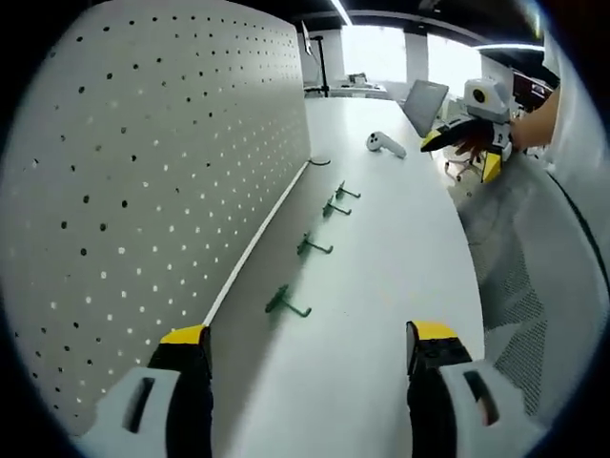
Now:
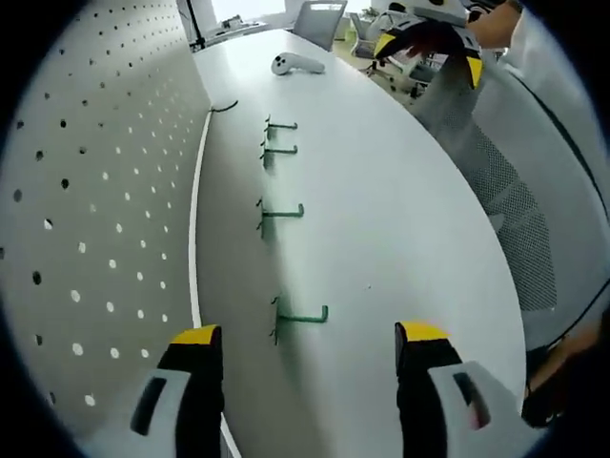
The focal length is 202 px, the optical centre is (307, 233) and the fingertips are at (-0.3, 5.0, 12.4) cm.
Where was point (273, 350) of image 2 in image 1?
[264, 314]
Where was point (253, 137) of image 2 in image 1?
[325, 193]
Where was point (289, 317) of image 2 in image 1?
[285, 302]
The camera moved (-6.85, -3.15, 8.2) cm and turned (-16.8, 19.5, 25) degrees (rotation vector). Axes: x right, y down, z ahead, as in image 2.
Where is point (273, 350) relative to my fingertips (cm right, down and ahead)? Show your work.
Same point in image 1: (264, 314)
Lens distortion: too large to triangulate
Depth by eye ≈ 14.6 cm
Right of the camera ≈ -2.9 cm
Down from the camera ≈ 9.8 cm
From the fingertips = (right, down, depth) - fingertips = (-2.9, 9.8, 14.6) - (-0.3, 5.0, 12.4) = (-2.6, 4.8, 2.2) cm
If I closed now, would that point be between the fingertips? no
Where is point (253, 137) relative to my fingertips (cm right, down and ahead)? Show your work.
Same point in image 1: (325, 193)
Lens distortion: too large to triangulate
Depth by eye ≈ 26.0 cm
Right of the camera ≈ -7.9 cm
Down from the camera ≈ -13.7 cm
From the fingertips = (right, down, depth) - fingertips = (-7.9, -13.7, 26.0) - (-0.3, 5.0, 12.4) = (-7.6, -18.7, 13.6) cm
If I closed now, would that point be between the fingertips? no
